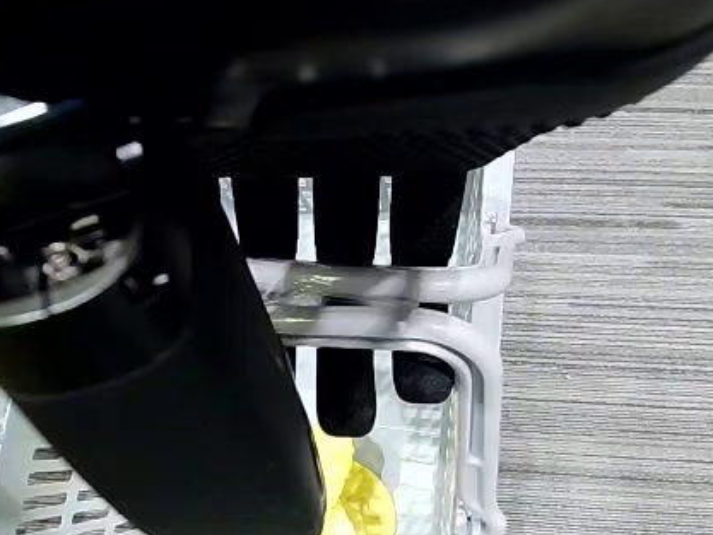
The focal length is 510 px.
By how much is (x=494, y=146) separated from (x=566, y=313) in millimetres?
681

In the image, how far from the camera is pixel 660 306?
70.7 cm

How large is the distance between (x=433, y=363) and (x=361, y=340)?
23 mm

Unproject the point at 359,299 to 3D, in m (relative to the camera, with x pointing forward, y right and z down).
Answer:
(0.105, 0.000, 0.007)

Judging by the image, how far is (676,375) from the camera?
656 millimetres

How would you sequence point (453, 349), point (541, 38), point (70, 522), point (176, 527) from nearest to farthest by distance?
point (541, 38), point (176, 527), point (453, 349), point (70, 522)

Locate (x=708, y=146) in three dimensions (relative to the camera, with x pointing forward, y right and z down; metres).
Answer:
(0.853, 0.516, -0.173)

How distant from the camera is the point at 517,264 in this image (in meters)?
0.74

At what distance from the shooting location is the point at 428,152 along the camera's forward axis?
0.243 feet

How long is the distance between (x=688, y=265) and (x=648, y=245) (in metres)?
0.05

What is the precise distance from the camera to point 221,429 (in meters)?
0.07

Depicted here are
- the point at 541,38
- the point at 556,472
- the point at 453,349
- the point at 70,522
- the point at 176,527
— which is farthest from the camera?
the point at 556,472

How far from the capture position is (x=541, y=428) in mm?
617

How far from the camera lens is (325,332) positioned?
0.10 metres

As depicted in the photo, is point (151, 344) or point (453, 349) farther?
point (453, 349)

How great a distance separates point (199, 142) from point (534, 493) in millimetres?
623

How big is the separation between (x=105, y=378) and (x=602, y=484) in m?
0.65

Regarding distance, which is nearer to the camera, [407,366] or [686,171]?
[407,366]

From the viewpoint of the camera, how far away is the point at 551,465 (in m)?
0.59

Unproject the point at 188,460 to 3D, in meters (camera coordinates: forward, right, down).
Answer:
(0.069, -0.024, 0.028)

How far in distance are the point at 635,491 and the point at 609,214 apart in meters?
0.38

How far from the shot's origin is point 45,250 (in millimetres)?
54

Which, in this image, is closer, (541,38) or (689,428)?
(541,38)
